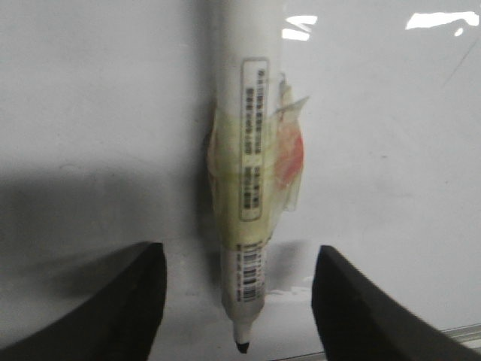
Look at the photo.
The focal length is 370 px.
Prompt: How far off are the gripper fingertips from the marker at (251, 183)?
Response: About 3.4 centimeters straight-line.

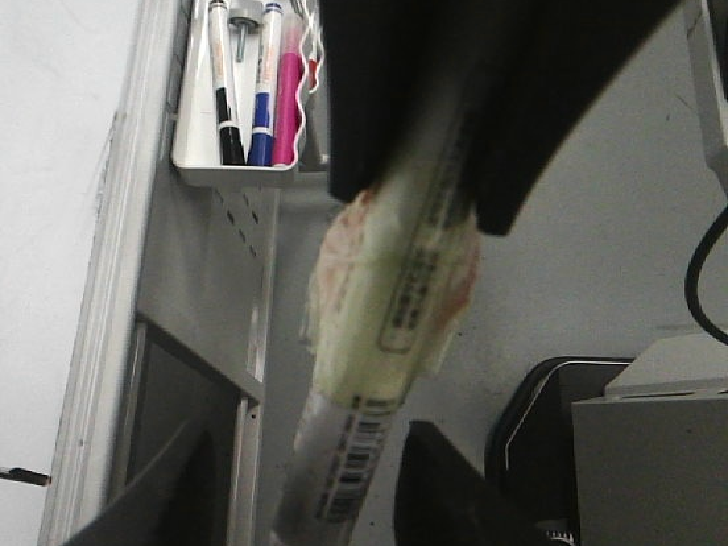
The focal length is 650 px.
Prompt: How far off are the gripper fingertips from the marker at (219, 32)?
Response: About 42.3 centimeters straight-line.

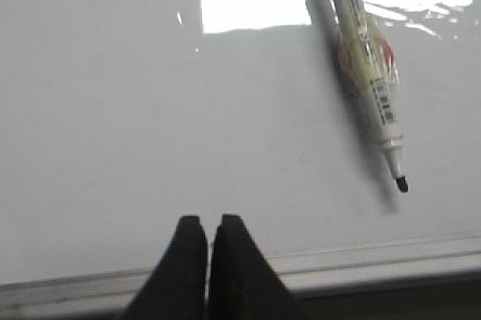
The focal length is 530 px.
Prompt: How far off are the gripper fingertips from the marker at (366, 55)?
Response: About 20.0 centimeters straight-line.

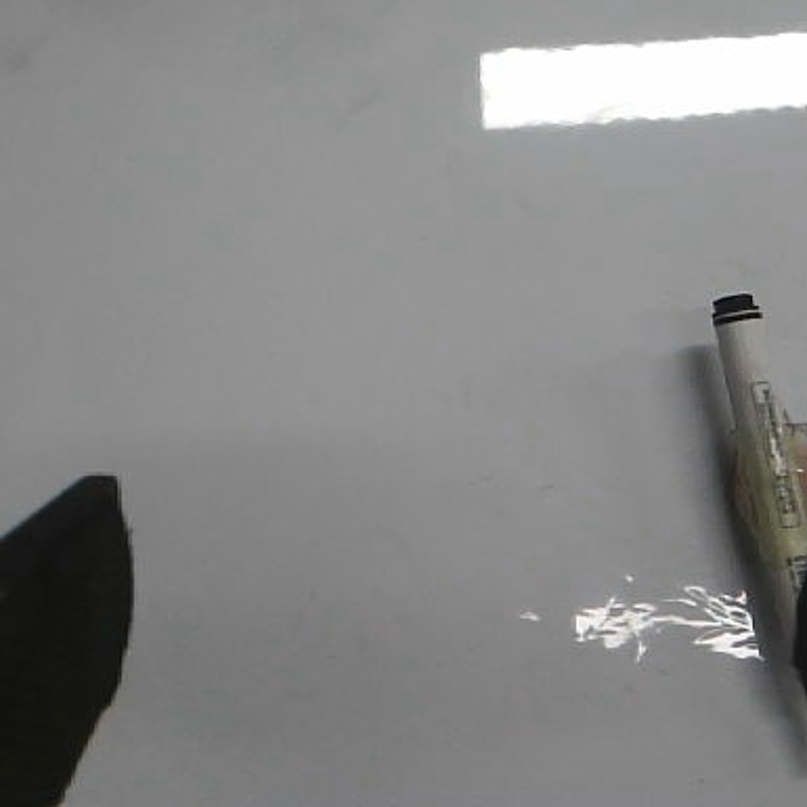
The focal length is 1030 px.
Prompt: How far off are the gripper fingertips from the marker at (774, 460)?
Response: About 23.0 centimeters straight-line.

